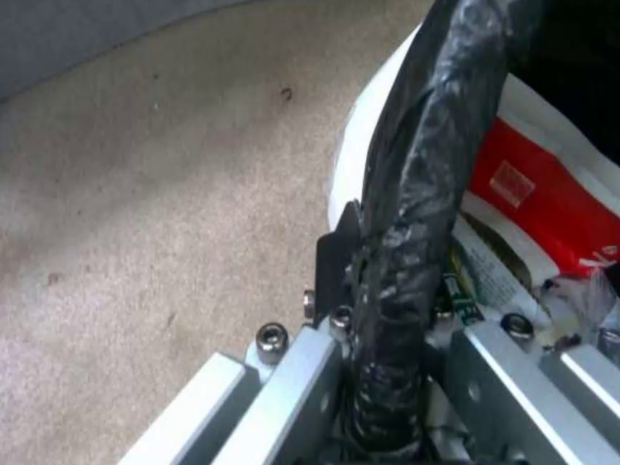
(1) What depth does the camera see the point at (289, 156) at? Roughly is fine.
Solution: Depth: 46 centimetres.
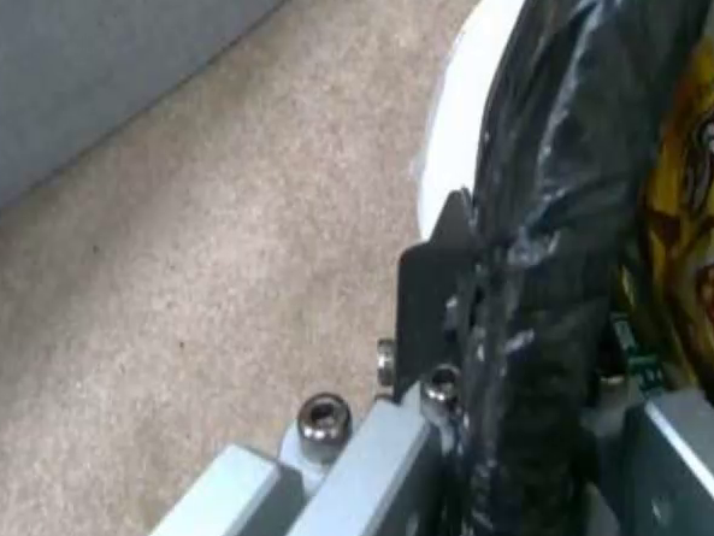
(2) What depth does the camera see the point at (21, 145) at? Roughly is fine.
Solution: Depth: 42 centimetres.
